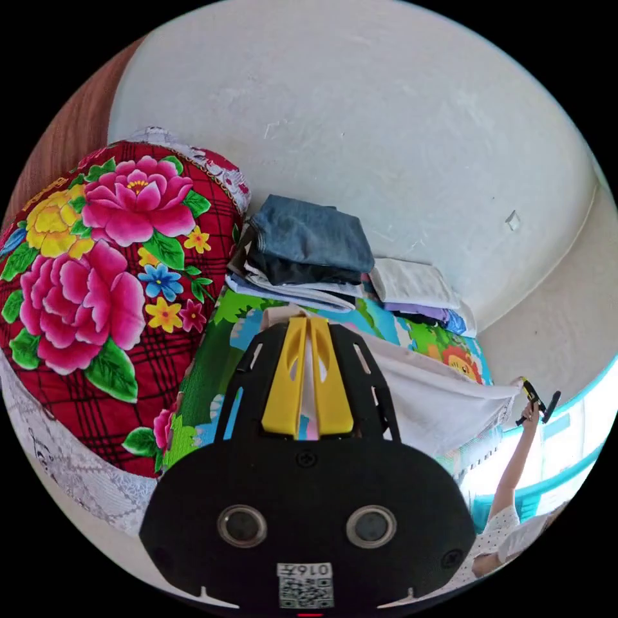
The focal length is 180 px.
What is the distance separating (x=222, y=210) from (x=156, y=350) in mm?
460

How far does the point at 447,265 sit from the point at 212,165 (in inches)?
55.24

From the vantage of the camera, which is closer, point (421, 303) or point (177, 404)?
point (177, 404)

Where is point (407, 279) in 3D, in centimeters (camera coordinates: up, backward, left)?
(18.4, -84.2, -48.6)

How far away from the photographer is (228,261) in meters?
0.526

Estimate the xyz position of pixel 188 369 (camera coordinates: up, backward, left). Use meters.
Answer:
(-0.131, -0.377, 0.304)

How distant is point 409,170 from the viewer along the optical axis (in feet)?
1.973

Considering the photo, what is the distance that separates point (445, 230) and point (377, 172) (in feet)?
1.738

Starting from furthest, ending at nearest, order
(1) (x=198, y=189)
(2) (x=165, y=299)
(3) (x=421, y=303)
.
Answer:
(3) (x=421, y=303), (1) (x=198, y=189), (2) (x=165, y=299)

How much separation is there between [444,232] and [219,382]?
1266mm

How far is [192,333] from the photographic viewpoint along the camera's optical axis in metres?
0.369

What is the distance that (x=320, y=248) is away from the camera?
53.8 centimetres

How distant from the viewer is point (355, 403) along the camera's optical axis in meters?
0.068

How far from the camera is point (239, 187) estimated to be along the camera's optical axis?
57.9 centimetres

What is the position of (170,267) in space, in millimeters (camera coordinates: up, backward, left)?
(114, -344, 333)

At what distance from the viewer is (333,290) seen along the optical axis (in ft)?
1.952

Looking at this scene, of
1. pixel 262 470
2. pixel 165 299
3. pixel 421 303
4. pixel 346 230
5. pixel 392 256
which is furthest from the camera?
pixel 392 256

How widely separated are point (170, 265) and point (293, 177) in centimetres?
64.7

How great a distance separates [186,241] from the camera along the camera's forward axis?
39.1cm

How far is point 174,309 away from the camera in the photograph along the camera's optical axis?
33.1cm

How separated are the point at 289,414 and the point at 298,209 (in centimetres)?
69.2

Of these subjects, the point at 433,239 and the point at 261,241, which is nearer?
the point at 261,241

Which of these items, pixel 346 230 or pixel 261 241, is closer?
pixel 261 241
